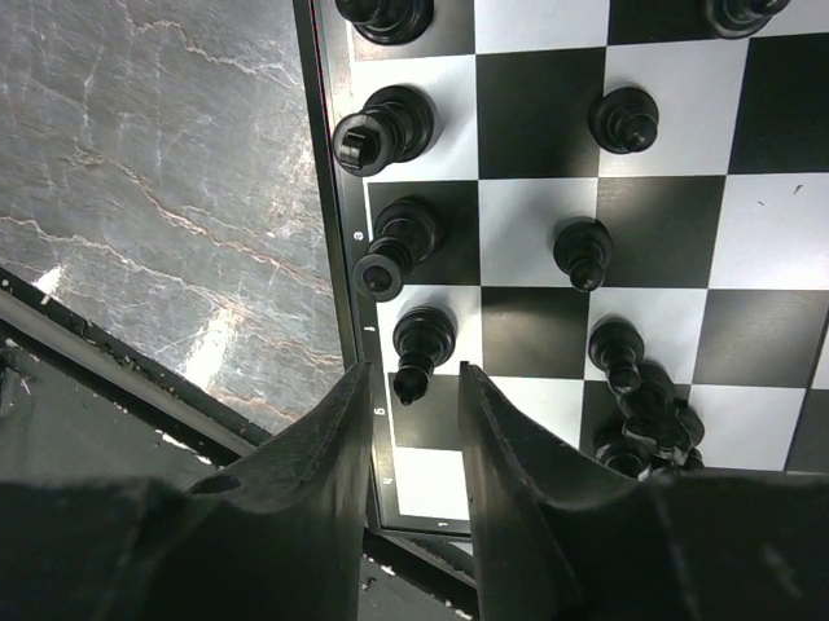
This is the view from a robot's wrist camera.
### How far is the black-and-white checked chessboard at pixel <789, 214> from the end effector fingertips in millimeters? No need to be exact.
106

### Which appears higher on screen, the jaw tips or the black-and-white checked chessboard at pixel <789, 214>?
the black-and-white checked chessboard at pixel <789, 214>

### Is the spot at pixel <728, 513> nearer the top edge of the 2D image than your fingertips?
no

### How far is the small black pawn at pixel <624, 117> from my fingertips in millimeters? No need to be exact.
83

